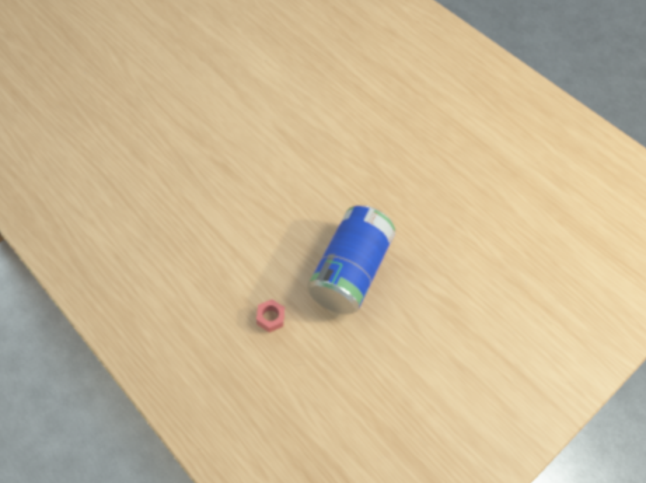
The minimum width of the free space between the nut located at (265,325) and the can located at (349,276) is 3.3 cm.
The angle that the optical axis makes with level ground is 61°.
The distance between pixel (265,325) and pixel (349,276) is 11.4 cm.
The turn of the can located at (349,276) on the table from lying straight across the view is 65°.
